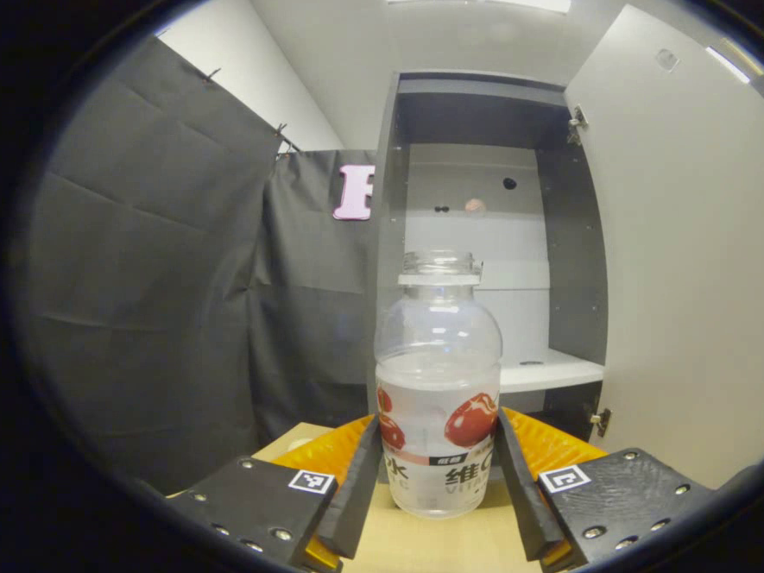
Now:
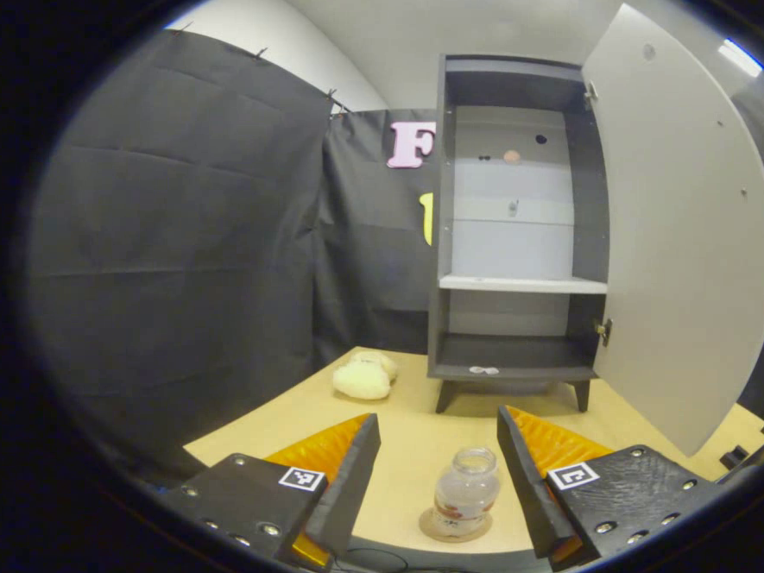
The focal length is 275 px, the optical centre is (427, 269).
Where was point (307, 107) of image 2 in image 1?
[252, 143]
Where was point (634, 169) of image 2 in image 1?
[649, 218]
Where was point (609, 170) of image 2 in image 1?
[608, 219]
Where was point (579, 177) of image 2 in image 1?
[555, 229]
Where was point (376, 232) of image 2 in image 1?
[318, 293]
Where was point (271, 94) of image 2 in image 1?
[216, 128]
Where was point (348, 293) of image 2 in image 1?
[288, 362]
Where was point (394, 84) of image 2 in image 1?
[351, 120]
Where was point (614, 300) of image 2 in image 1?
[612, 383]
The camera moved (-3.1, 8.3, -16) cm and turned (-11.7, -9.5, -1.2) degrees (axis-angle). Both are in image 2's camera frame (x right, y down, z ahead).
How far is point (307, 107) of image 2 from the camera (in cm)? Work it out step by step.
In image 1: (252, 143)
Lens distortion: too large to triangulate
Depth ≈ 130.9 cm
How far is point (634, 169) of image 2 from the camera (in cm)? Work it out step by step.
In image 1: (649, 218)
Lens distortion: too large to triangulate
Depth ≈ 36.3 cm
